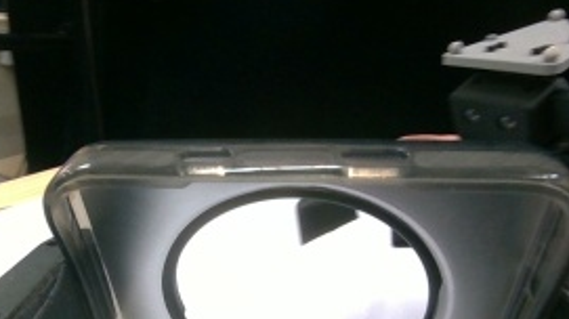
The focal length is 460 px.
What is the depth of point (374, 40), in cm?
116.4
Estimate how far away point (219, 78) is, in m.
1.403
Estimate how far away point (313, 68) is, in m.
1.259
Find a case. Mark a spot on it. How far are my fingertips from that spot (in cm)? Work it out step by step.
Where the fingertips would meet: pixel (288, 248), depth ≈ 11.2 cm
Case: pixel (486, 206), depth ≈ 6.5 cm
Forward = object depth − fingertip depth = 6.5 − 11.2 = -4.7 cm
Right of the fingertips ≈ 2.4 cm
Down from the fingertips ≈ -0.9 cm
Distance = √(forward² + right² + down²) = √((-4.7)² + 2.4² + (-0.9)²) = 5.4 cm
